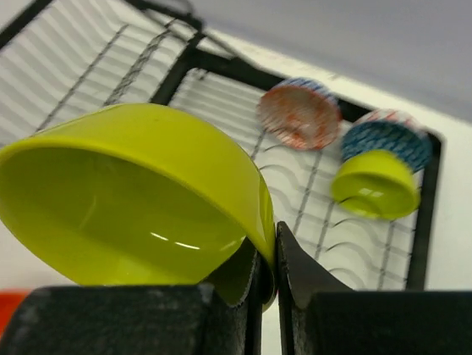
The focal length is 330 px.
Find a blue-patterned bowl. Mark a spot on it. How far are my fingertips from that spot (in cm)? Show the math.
Where the fingertips would meet: pixel (271, 221), depth: about 14.9 cm
Blue-patterned bowl: pixel (378, 134), depth: about 42.2 cm
Forward = object depth - fingertip depth = 42.2 - 14.9 = 27.3 cm
Right of the fingertips: about 13.3 cm
Down from the fingertips: about -7.8 cm
Straight-line distance = sqrt(forward^2 + right^2 + down^2) = sqrt(27.3^2 + 13.3^2 + (-7.8)^2) = 31.4 cm
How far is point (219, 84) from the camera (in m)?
0.53
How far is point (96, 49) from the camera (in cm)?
52.7
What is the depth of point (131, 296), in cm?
3.4
